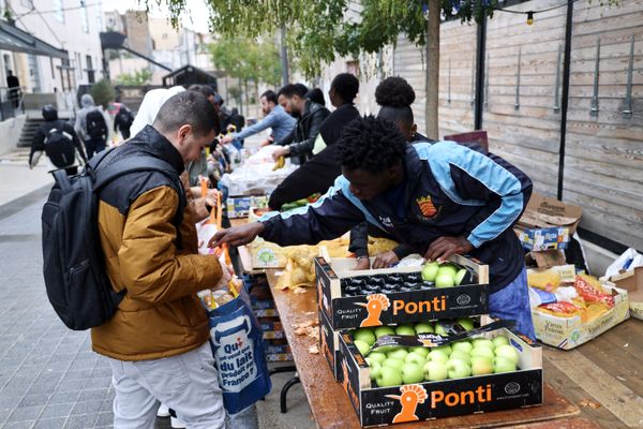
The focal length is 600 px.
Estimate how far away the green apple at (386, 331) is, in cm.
238.5
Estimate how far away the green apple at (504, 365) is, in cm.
213.3
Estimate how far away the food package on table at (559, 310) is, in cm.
446.1
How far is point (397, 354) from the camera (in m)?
2.22
